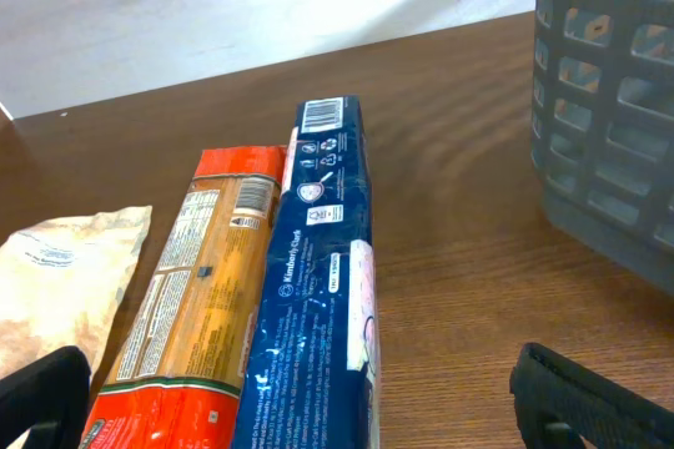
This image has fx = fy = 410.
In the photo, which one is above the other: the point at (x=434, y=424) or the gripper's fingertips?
The gripper's fingertips.
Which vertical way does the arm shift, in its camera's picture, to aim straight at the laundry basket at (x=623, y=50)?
Up.
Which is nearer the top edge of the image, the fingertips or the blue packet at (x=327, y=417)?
The fingertips.
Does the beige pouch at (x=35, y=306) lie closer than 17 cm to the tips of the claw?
No.
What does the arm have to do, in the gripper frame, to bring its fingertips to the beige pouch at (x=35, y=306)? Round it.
22 cm to the left / 12 cm down / 18 cm forward.
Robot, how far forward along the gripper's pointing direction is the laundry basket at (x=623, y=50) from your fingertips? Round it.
Around 12 cm.
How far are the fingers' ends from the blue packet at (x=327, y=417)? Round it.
Around 3 cm.
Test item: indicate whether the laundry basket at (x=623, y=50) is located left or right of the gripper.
Right.
